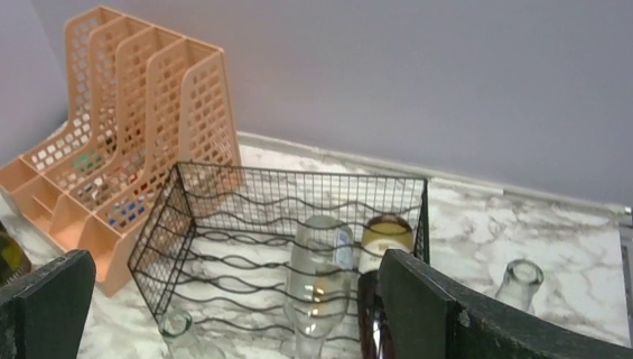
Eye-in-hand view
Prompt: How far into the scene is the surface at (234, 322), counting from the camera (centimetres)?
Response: 68.9

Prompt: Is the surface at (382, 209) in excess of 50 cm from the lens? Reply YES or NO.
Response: YES.

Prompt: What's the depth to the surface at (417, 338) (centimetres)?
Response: 12.0

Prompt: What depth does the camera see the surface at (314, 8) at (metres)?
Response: 0.792

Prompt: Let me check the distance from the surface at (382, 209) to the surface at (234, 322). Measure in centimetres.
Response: 32.3

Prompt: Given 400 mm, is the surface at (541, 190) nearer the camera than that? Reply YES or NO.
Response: NO.

